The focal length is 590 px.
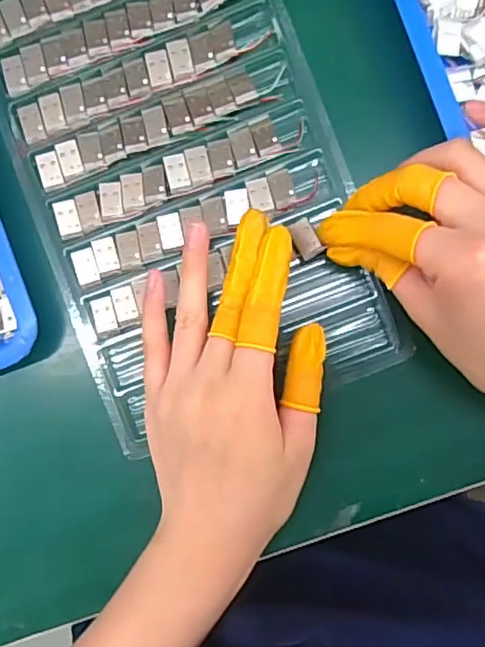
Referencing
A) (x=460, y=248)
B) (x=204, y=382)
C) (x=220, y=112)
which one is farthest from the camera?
(x=220, y=112)

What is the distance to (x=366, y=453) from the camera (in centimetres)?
32.3

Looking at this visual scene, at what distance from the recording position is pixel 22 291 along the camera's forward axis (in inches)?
11.85

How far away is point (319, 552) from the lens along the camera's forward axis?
31.5 centimetres

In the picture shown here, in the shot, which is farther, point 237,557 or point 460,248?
point 237,557

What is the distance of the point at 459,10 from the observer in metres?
0.311

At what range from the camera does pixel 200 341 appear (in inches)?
11.23

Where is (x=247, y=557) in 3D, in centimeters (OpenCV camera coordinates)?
(0.2, 11.1, 28.1)

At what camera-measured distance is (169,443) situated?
11.17 inches

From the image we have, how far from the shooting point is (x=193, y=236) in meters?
0.285

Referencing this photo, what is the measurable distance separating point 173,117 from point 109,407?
6.31 inches

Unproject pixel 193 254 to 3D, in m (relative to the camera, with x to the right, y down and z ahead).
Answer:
(-0.024, -0.034, 0.286)

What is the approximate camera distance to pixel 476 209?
248mm

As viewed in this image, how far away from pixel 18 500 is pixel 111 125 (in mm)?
215

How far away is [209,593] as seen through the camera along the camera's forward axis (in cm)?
27.6

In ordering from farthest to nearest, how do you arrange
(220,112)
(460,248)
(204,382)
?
(220,112) → (204,382) → (460,248)

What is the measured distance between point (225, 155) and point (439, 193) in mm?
116

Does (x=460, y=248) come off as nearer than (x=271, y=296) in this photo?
Yes

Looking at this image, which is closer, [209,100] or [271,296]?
[271,296]

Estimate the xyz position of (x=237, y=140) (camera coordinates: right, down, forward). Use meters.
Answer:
(-0.003, -0.098, 0.316)

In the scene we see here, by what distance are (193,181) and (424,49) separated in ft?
0.429

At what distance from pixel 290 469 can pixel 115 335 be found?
0.118 m

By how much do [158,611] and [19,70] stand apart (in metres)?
0.288
